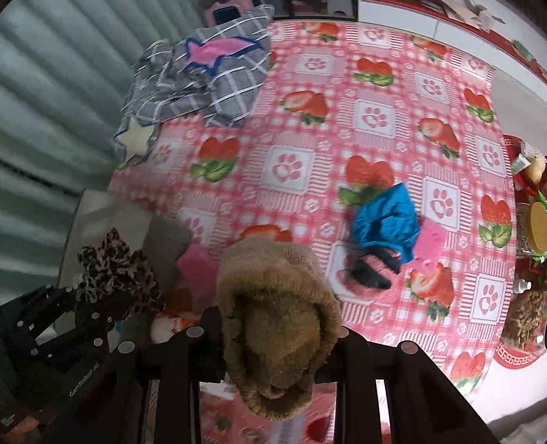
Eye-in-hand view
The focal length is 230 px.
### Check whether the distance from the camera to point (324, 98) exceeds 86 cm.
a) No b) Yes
a

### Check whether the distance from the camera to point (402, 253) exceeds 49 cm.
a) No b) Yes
a

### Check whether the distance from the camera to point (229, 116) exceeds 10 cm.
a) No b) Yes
b

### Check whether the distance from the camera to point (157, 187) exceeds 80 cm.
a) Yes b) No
b

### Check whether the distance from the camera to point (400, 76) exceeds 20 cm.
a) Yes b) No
a

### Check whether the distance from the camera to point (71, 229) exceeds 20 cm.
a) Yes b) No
a

